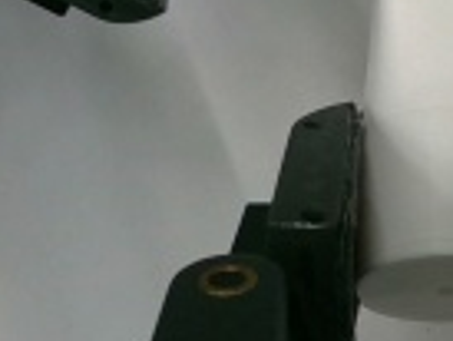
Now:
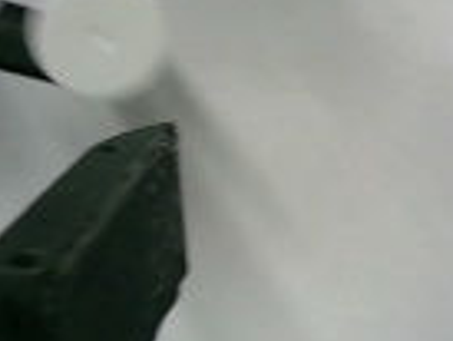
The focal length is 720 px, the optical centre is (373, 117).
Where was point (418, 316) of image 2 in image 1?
out of view
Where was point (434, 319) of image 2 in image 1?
out of view
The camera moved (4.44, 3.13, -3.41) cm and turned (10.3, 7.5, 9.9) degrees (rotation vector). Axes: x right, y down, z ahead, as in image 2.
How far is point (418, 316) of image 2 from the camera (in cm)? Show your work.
In image 1: out of view, so can't triangulate
Estimated depth ≈ 18.7 cm
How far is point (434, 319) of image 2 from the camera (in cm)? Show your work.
In image 1: out of view, so can't triangulate
Estimated depth ≈ 18.6 cm
